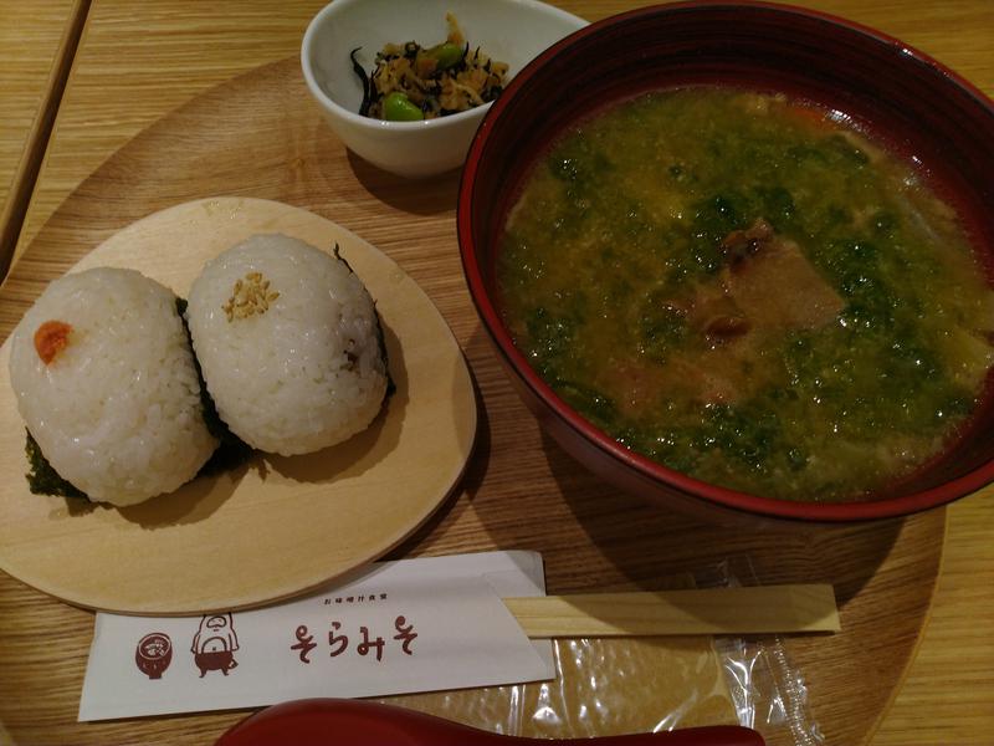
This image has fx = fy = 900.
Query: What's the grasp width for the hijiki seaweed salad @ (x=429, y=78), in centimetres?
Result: 5.4 cm.
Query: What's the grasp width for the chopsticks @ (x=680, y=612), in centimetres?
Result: 1.1 cm.
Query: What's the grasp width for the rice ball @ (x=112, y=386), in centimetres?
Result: 6.6 cm.
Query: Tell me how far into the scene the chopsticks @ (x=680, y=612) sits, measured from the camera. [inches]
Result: 9.6 in.
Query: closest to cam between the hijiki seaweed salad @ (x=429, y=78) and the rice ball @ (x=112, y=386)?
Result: The rice ball.
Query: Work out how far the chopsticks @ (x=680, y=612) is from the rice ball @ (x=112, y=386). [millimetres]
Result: 168 mm.
